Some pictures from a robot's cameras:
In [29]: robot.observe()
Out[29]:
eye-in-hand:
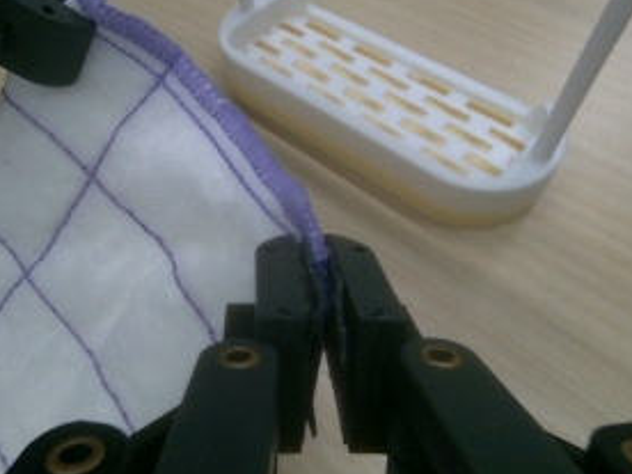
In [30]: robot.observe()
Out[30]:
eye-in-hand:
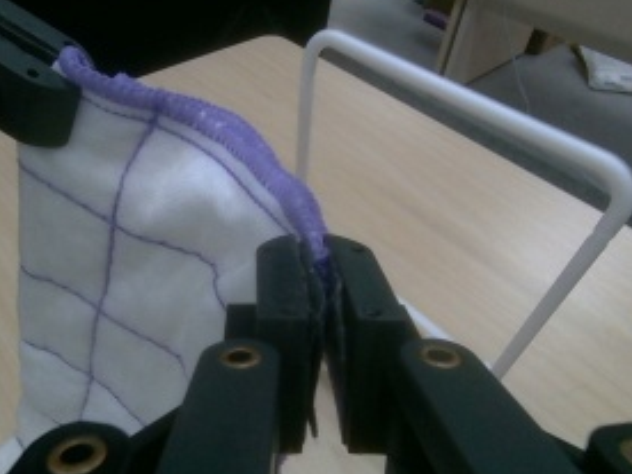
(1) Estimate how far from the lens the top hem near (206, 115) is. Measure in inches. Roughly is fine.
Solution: approximately 5 inches
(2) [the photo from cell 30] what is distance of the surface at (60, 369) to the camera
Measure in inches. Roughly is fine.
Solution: approximately 7 inches
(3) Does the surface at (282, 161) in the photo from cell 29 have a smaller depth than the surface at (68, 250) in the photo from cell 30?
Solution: nope
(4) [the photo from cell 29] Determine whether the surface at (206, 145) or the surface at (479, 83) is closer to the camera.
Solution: the surface at (206, 145)
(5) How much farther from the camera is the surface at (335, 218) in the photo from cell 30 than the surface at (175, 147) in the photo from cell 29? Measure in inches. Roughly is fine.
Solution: 12 inches
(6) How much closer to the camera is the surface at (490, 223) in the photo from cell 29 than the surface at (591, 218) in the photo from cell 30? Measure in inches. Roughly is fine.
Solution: 10 inches
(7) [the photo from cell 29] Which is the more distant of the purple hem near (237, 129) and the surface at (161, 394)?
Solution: the surface at (161, 394)
